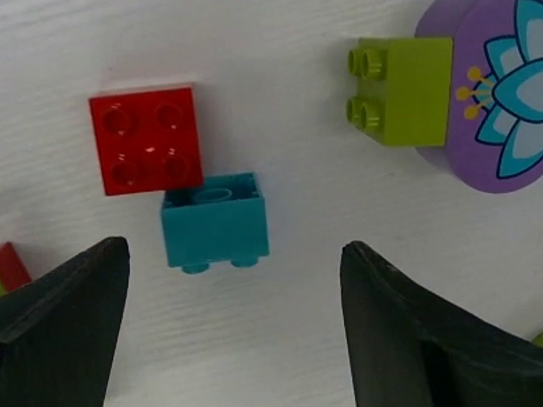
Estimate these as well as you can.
Query: To crop the red lego near column 147, row 128 out of this picture while leaving the lime green brick near column 398, row 105 in, which edge, left or right, should the crop come from?
Result: Left.
Query: If the red lego near column 147, row 128 and the lime green brick near column 398, row 105 traded places in a tray, with the lime green brick near column 398, row 105 moving to where the red lego near column 147, row 128 is, which way in the image would the lime green brick near column 398, row 105 move, left or right?
Result: Left.
